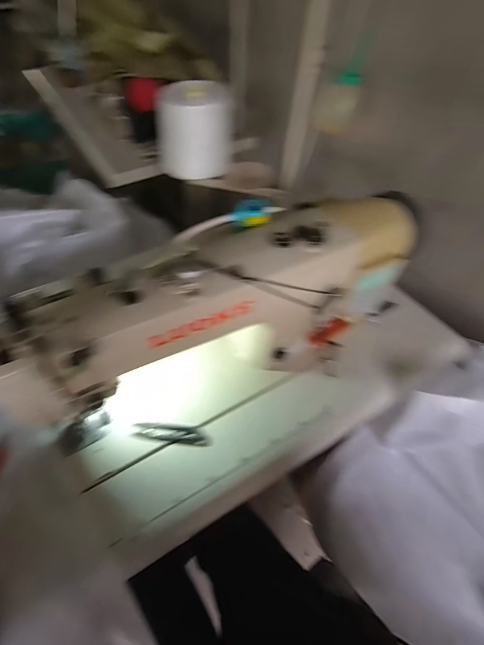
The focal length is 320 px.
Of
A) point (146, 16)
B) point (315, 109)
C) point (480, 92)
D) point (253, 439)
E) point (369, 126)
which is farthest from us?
point (146, 16)

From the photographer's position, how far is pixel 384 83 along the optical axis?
791mm

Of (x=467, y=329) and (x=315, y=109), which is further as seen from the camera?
(x=467, y=329)

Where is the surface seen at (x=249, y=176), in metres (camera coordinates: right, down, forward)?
(0.013, -0.381, 0.837)

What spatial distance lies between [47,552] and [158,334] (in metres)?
0.29

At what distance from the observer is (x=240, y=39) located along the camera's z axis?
0.96 m

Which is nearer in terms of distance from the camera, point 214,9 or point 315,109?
point 315,109

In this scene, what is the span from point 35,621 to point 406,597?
0.56m

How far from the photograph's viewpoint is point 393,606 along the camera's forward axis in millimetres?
574

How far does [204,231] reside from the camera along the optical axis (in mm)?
442

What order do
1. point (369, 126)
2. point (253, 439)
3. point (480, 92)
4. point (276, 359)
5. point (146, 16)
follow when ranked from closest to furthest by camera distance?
point (253, 439) < point (276, 359) < point (480, 92) < point (369, 126) < point (146, 16)

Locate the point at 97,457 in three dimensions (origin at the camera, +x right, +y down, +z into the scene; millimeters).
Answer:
(-203, 186, 436)

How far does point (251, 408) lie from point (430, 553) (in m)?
0.41

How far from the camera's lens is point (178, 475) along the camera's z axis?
0.45 meters

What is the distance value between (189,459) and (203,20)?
133.2cm

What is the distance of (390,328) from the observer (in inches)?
23.90

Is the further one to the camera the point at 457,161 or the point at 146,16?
the point at 146,16

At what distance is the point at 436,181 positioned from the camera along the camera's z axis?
0.80m

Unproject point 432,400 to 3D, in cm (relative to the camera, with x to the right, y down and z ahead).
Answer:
(28.6, 11.7, 53.2)

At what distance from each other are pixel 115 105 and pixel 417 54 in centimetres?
85.3

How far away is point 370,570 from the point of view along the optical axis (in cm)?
59.6

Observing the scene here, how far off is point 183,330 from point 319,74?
1.793ft

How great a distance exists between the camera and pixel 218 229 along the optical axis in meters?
0.45
